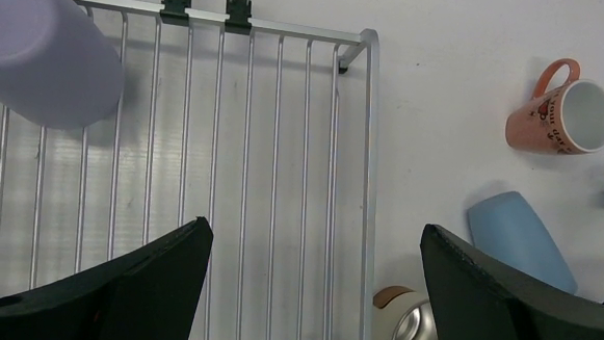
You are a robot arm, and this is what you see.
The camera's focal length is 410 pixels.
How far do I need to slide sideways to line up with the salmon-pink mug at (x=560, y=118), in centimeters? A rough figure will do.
21 to the right
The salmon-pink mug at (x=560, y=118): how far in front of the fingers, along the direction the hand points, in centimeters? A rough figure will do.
20
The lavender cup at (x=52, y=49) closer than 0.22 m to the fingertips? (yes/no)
yes
